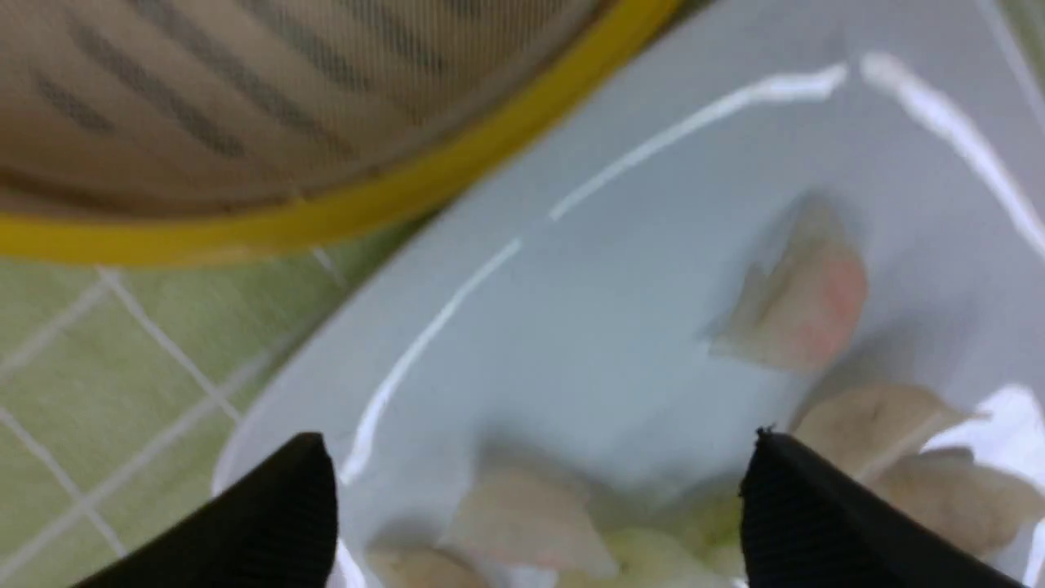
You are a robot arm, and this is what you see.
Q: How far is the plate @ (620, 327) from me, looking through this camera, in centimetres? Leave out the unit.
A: 19.4
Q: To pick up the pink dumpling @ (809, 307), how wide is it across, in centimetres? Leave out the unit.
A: 3.4
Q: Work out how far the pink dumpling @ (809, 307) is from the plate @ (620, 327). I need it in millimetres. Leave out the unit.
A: 52
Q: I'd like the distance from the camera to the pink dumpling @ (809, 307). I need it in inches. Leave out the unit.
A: 7.9
